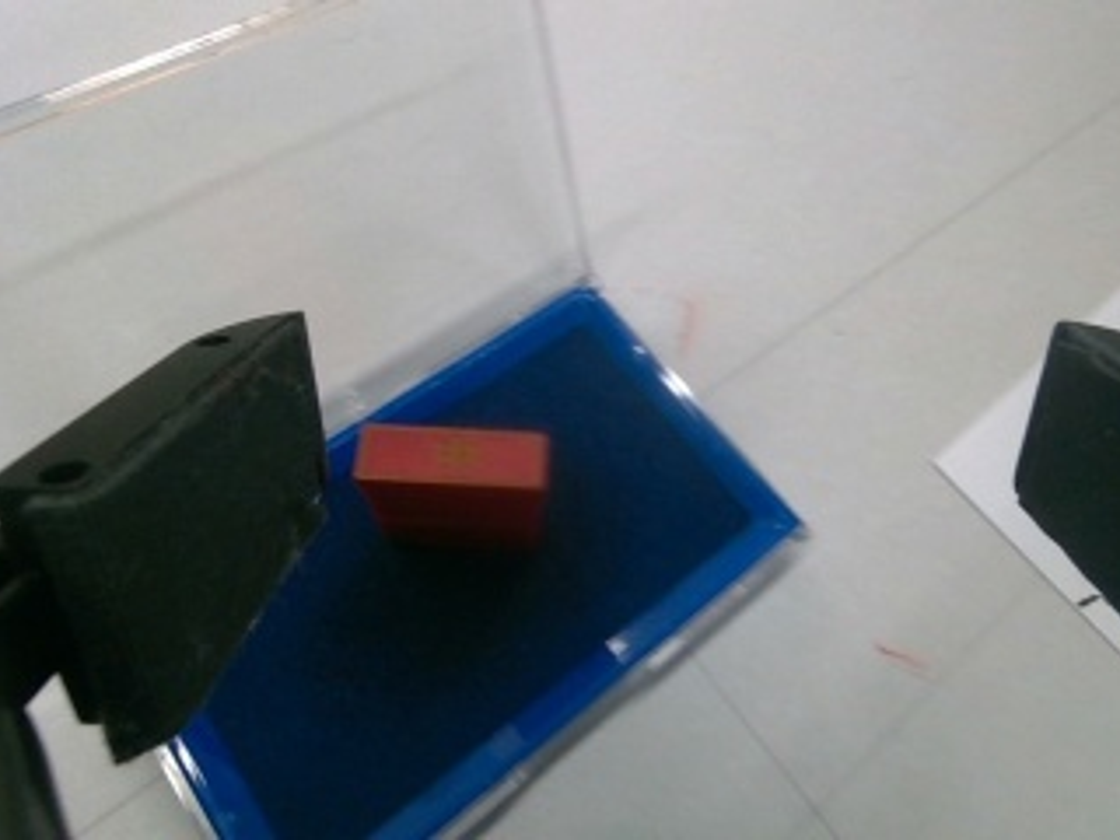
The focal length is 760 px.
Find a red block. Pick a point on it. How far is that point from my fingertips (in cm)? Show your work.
Where the fingertips would meet: at (653, 387), depth ~ 10.8 cm
Red block: at (453, 484), depth ~ 14.4 cm
Ahead = object depth - fingertip depth = 14.4 - 10.8 = 3.6 cm
Right of the fingertips ~ -3.6 cm
Down from the fingertips ~ 1.7 cm
Distance = sqrt(ahead**2 + right**2 + down**2) = sqrt(3.6**2 + (-3.6)**2 + 1.7**2) = 5.4 cm
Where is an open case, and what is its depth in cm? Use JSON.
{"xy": [579, 579], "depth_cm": 16.8}
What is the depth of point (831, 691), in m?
0.18
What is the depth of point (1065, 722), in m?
0.18
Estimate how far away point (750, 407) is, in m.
0.21
